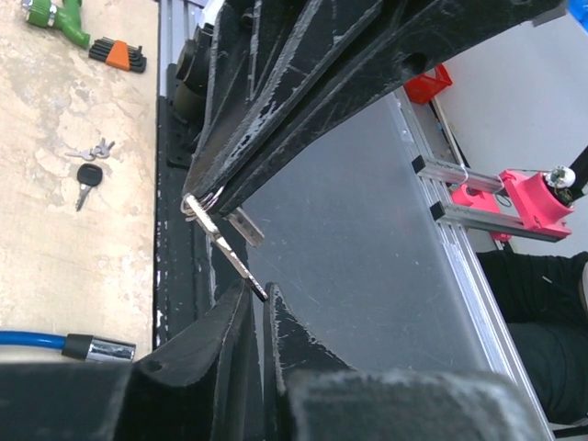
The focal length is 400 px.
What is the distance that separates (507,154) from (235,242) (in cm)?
255.5

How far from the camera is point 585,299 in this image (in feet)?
2.59

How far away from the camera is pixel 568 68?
2.33 m

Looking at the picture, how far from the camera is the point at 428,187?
2.675ft

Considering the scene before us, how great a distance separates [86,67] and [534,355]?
2.797ft

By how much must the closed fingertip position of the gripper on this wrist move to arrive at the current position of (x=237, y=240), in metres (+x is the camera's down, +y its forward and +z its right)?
(0.000, 0.352, -0.058)

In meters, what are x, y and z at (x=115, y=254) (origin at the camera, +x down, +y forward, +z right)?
(0.036, 0.418, -0.194)

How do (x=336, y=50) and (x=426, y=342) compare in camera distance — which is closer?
(x=336, y=50)

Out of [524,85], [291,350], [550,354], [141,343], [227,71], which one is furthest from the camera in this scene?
[524,85]

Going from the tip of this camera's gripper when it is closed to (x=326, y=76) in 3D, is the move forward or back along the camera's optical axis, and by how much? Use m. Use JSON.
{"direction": "back", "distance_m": 0.029}

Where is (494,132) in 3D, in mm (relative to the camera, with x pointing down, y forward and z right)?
(-580, 2659, 1327)

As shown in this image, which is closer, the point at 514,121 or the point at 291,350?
the point at 291,350

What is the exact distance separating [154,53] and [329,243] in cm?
40.5

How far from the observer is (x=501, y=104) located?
2.65 m

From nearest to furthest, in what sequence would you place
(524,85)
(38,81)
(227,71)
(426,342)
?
(227,71), (38,81), (426,342), (524,85)

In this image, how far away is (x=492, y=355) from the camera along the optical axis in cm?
64.3

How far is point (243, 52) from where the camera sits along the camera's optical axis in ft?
0.48

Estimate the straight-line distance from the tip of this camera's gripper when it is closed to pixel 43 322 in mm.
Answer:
305

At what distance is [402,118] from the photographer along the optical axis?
92.2 cm

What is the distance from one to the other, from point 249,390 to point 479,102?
9.528 ft

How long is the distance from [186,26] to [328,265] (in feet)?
1.61

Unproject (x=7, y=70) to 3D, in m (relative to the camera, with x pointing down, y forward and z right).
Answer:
(-0.185, 0.468, -0.352)

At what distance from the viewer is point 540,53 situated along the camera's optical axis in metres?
2.48

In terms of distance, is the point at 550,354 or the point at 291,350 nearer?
the point at 291,350

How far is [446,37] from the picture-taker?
114mm

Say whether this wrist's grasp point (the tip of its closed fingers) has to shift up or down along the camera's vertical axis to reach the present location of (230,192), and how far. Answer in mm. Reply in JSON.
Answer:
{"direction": "up", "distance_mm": 35}

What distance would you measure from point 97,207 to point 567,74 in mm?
2745
